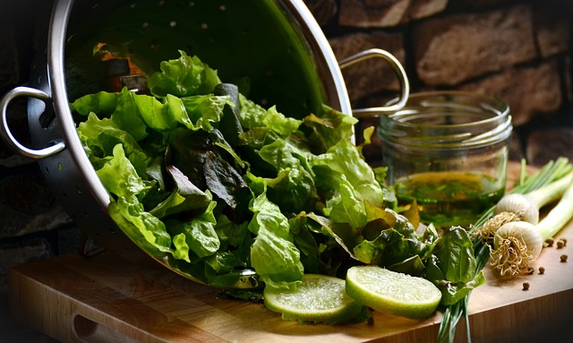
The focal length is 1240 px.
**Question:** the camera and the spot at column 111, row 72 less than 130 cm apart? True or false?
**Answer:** true

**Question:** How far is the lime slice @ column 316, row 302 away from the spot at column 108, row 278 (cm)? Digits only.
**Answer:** 13.2

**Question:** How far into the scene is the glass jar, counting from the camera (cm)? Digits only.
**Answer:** 80.9

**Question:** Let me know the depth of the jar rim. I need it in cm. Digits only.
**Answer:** 86.6

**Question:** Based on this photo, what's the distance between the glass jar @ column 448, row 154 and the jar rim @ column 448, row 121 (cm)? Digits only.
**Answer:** 6.3

